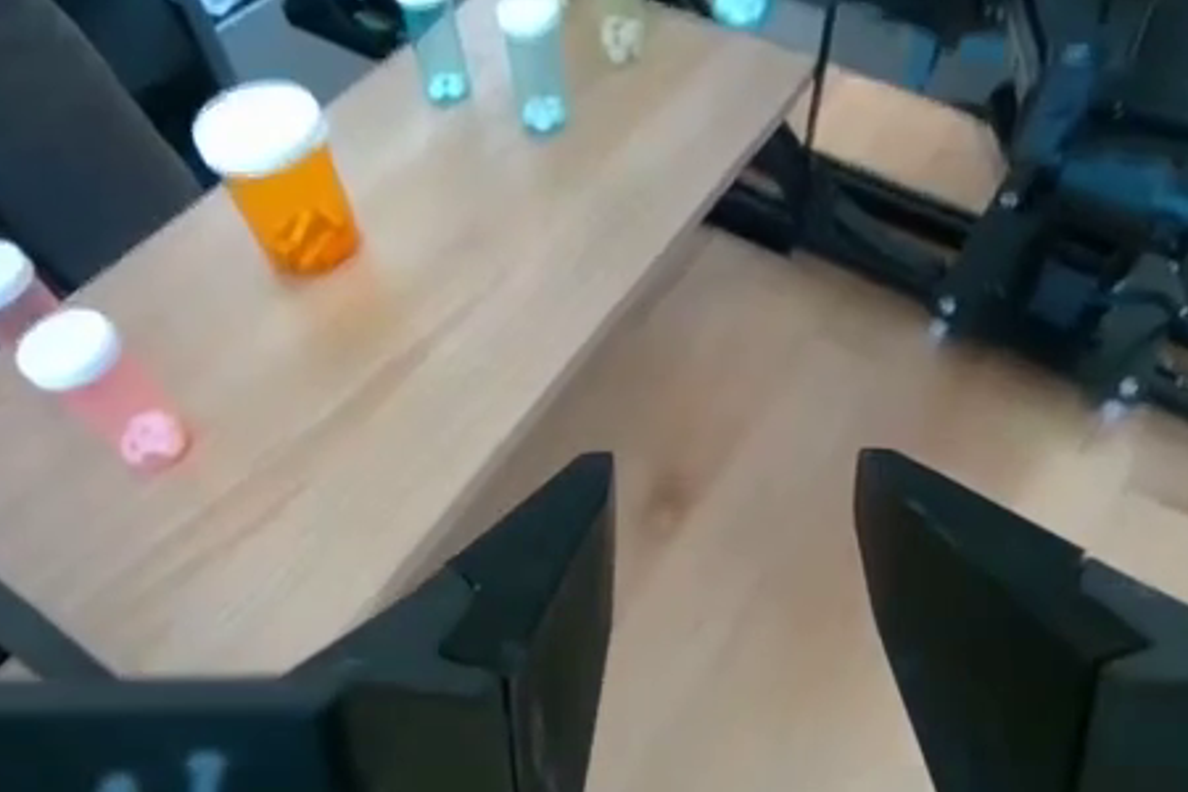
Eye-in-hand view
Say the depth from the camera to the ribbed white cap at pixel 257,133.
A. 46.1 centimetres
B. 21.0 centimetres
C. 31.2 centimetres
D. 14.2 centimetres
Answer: C
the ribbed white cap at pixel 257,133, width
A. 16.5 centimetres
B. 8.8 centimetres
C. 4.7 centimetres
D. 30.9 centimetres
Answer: C
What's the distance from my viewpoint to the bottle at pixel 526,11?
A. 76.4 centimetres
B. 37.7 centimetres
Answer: B
